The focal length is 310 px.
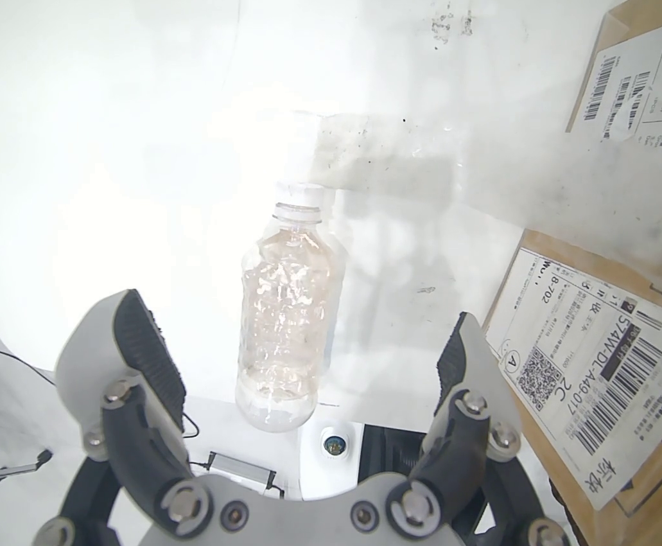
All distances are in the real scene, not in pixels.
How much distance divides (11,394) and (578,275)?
1.87 m

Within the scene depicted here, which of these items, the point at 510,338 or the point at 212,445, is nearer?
the point at 510,338

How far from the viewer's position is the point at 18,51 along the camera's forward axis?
193 mm

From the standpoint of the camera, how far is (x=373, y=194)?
221mm

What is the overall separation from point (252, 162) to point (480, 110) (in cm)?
15.0

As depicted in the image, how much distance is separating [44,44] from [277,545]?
31.8 centimetres

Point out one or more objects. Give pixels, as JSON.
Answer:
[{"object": "clear bottle", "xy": [288, 292]}]

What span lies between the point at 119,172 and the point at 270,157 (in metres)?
0.12

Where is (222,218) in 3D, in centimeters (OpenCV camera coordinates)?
(-8.2, -4.2, 23.1)

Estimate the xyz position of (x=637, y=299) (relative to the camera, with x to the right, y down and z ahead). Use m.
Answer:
(0.128, 0.010, 0.129)

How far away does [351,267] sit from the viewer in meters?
0.24

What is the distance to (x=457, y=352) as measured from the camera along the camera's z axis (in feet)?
0.34

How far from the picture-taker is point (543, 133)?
20.2 cm

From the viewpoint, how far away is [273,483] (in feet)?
3.80

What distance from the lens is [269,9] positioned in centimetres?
18.7

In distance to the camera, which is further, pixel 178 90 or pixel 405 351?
pixel 405 351

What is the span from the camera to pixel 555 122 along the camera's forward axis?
20.0 cm
